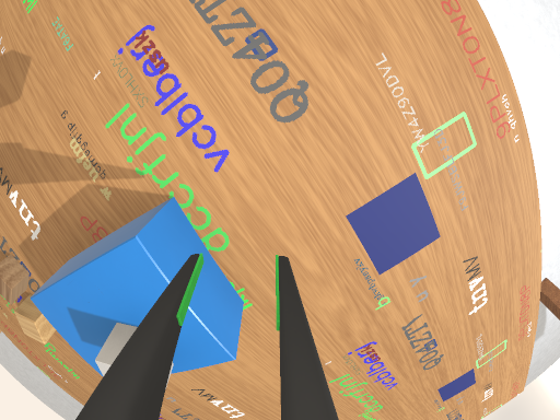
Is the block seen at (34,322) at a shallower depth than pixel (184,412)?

Yes

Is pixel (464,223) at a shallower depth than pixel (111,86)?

No

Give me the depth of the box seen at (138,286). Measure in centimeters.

Around 14.0 cm.

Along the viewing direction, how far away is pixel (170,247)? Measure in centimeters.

15.5 cm or so.

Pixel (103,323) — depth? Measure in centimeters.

Somewhere near 15.3 cm.

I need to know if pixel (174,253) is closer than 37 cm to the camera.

Yes

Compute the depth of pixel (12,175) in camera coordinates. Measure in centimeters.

Close to 17.5 cm.

